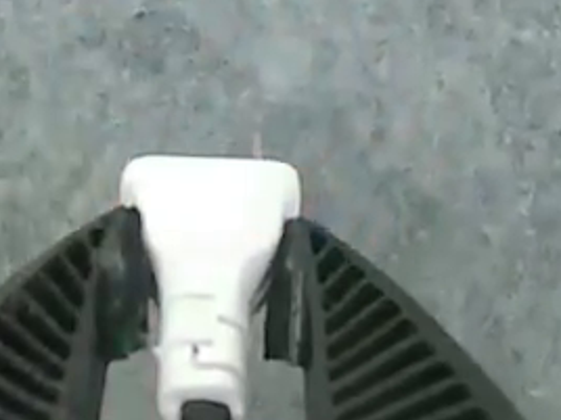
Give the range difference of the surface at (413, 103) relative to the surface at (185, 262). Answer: Around 194mm deeper.
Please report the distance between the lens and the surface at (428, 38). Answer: 329mm from the camera.
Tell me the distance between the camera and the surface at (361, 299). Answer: I'd estimate 117mm.
